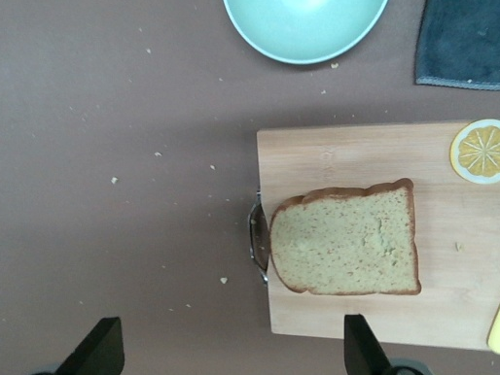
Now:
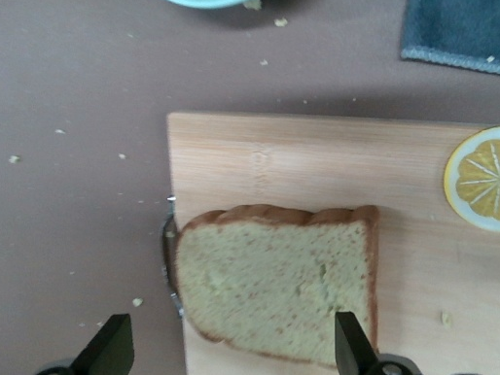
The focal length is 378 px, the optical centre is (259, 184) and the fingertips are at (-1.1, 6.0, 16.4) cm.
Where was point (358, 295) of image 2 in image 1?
[404, 238]
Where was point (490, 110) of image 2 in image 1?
[472, 110]
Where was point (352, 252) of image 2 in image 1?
[399, 208]
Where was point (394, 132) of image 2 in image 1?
[416, 129]
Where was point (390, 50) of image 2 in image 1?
[407, 78]
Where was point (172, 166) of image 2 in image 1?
[260, 169]
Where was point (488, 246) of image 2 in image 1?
[480, 194]
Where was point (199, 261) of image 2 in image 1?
[289, 233]
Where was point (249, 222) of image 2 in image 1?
[327, 199]
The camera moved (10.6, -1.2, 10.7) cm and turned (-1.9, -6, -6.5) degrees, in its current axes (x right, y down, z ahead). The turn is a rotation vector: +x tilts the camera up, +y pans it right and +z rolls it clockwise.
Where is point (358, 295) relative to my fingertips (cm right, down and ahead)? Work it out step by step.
Match in image 1: (404, 238)
Lens distortion: small
Corrected for the turn = (404, 238) rotated by (1.9, 6, 6.5) degrees = (444, 246)
Shift in x = 444 − 358 = 86 px
Pixels from centre = 444 − 259 = 185 px
Depth = (focal length × move right − pixels from centre × move ahead) / shift = (378 × 10.6 − 185 × 10.7) / 86 = (4006.8 − 1979.5) / 86 = 2027.3 / 86 = 23.6 cm
Right of the camera = (x − centre x) × depth / focal length = (358 − 259) × 23.6 / 378 = 6.2 cm
Down from the camera = (y − centre y) × depth / focal length = (295 − 184) × 23.6 / 378 = 6.9 cm
From the fingertips = (right, down, depth) − fingertips = (6.2, 6.9, 23.6) − (-1.1, 6.0, 16.4) = (7.3, 0.9, 7.2) cm
If I closed now, would that point be between the fingertips? no
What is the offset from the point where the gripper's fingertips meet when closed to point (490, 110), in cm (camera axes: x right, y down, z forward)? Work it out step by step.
Match in image 1: (472, 110)
Lens distortion: small
Corrected for the turn = (472, 110) rotated by (1.9, 6, 6.5) degrees = (538, 120)
Shift in x = 538 − 490 = 48 px
Pixels from centre = 538 − 259 = 279 px
Depth = (focal length × move right − pixels from centre × move ahead) / shift = (378 × 10.6 − 279 × 10.7) / 48 = (4006.8 − 2985.3) / 48 = 1021.5 / 48 = 21.3 cm
Right of the camera ≈ 13.3 cm
Down from the camera ≈ -4.2 cm
From the fingertips = (right, down, depth) − fingertips = (13.3, -4.2, 21.3) − (-1.1, 6.0, 16.4) = (14.4, -10.2, 4.9) cm
If I closed now, would that point be between the fingertips? no
